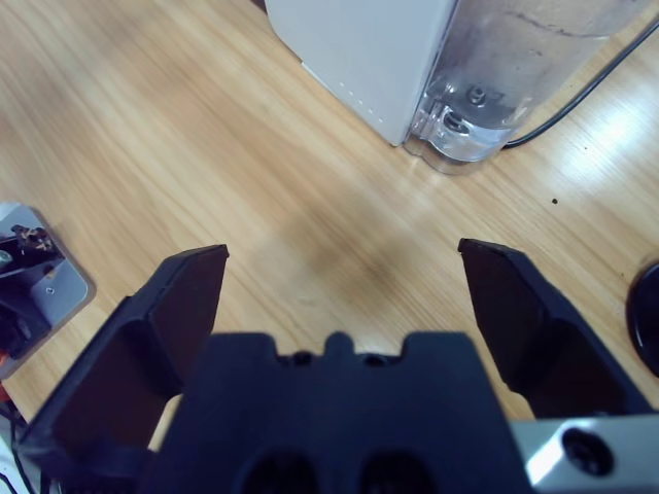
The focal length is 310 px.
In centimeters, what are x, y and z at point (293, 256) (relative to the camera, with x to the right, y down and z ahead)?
(-3.7, -0.4, 25.8)

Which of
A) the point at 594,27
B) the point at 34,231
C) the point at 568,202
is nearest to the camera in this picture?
the point at 594,27

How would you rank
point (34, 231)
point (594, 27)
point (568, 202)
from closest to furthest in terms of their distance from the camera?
1. point (594, 27)
2. point (34, 231)
3. point (568, 202)

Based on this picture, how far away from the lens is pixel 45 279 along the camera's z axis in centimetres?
24.4

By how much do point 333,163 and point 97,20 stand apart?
11.44 inches

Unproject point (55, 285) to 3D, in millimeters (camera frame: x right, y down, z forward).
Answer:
(-229, 19, 243)

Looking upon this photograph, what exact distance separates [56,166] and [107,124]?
5.9cm

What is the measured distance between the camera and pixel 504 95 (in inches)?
7.07

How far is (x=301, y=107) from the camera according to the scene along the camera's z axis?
0.28 m

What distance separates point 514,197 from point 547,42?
150 millimetres

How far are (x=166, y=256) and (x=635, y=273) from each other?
401mm

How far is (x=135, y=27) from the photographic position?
298mm

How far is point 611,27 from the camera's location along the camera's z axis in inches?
4.94

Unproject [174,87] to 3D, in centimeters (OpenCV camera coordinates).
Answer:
(-15.4, -16.3, 28.5)

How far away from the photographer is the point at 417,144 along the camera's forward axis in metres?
0.26

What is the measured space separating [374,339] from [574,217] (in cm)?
20.6

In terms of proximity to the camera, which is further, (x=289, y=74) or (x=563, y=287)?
(x=289, y=74)

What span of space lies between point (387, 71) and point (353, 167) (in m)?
0.08

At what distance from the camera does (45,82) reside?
0.29m

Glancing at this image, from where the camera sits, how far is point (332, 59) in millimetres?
248

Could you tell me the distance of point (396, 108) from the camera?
23.2 cm

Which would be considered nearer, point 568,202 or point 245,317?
point 245,317

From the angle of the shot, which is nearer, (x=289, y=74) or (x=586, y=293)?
(x=586, y=293)
